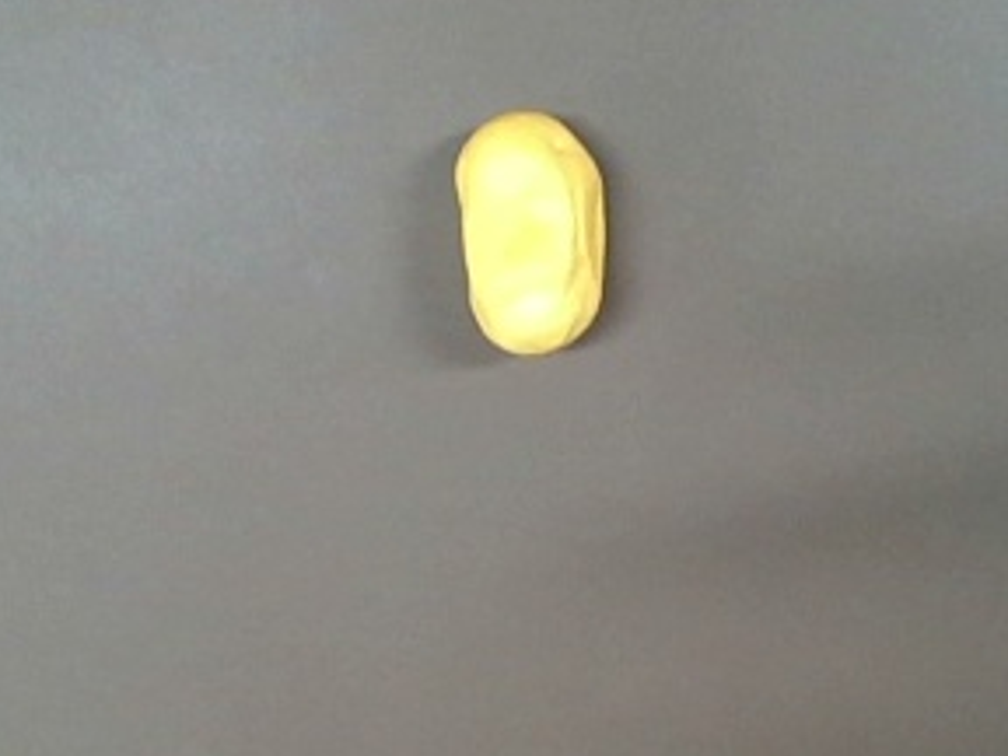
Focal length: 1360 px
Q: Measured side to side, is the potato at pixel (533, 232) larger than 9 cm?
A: no
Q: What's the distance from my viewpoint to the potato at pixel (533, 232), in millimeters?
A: 524 mm
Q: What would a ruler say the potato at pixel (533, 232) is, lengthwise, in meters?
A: 0.093 m
